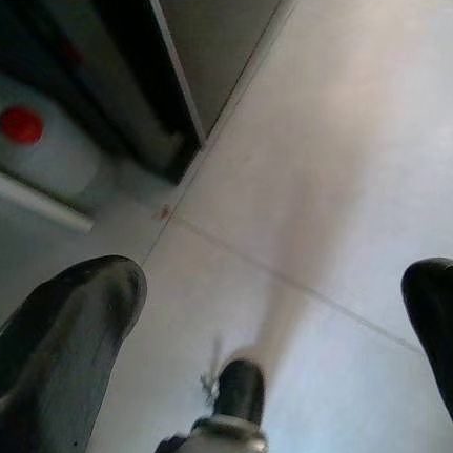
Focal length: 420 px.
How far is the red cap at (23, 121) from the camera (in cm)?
49.9
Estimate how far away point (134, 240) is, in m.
0.687
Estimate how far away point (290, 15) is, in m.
0.742
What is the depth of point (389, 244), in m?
0.643
